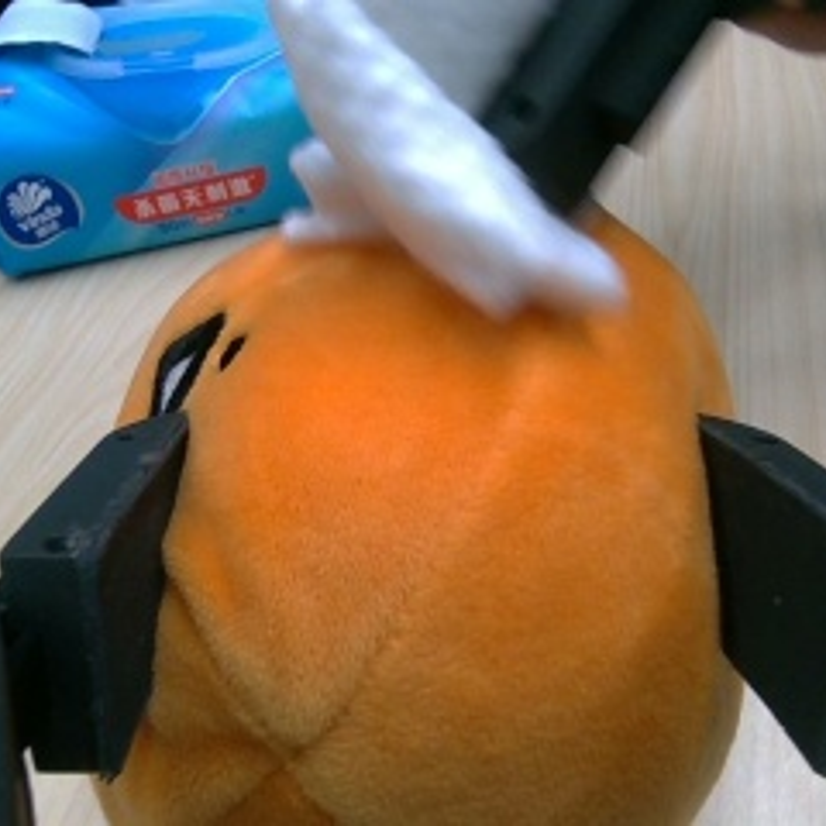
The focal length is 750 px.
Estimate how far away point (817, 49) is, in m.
0.161
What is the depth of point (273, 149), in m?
0.284
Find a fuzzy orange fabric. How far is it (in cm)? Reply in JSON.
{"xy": [442, 662], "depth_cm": 6.6}
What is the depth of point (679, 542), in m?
0.075
